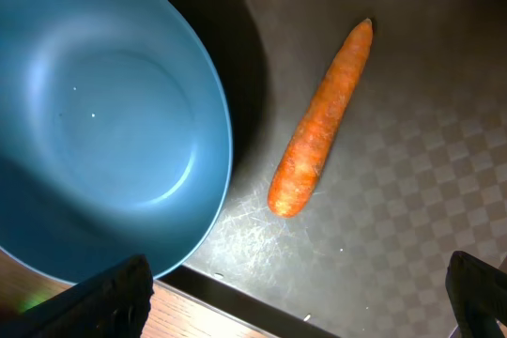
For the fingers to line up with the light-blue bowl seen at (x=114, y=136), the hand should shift 5.4in to the left.
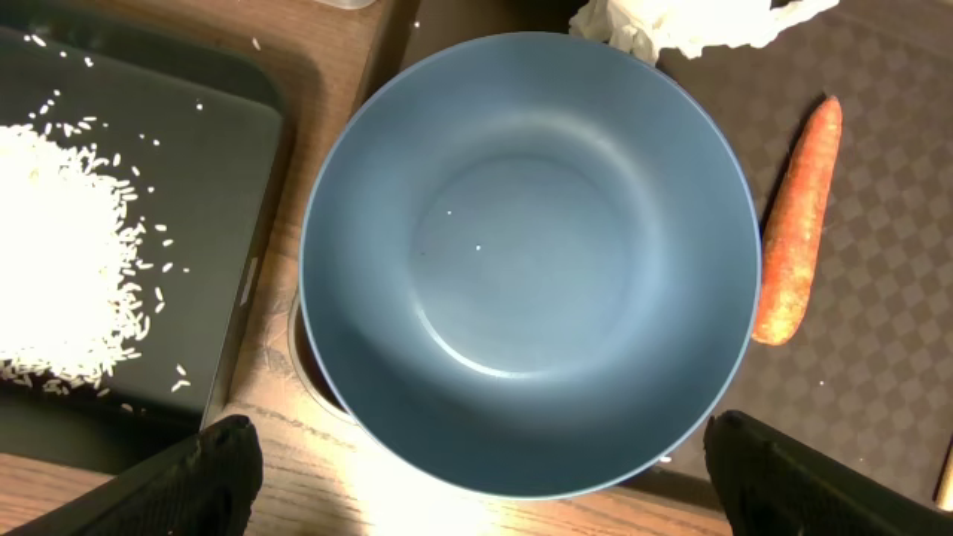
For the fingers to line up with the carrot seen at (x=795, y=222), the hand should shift 6.4in to the right.
